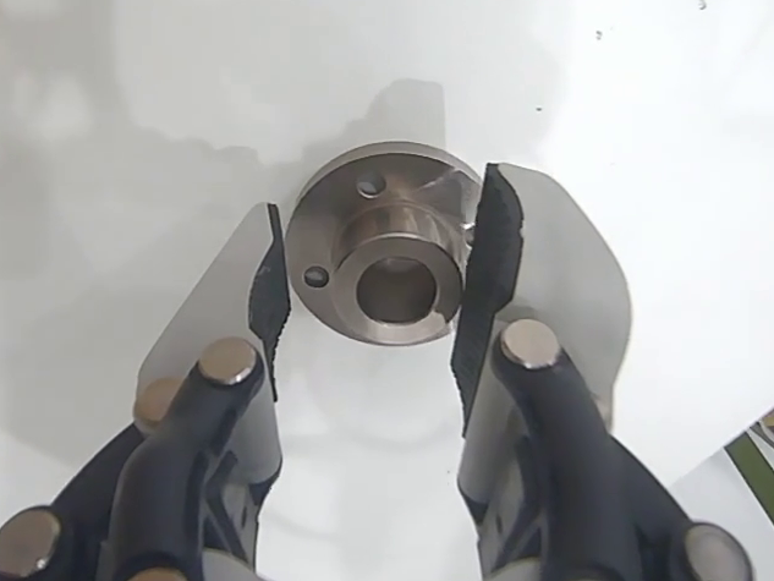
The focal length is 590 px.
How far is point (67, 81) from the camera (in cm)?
13.8
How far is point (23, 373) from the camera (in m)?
0.180
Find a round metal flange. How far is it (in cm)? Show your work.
Location: (377, 229)
Opposite edges: (361, 340), (393, 143)
Span in the image = √((393 − 361)² + (340 − 143)²) = 200 px
True span ≈ 4.7 cm
Distance = focal length × true span ÷ span in the image = 590 × 4.7 ÷ 200 = 13.9 cm
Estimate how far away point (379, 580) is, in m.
0.220
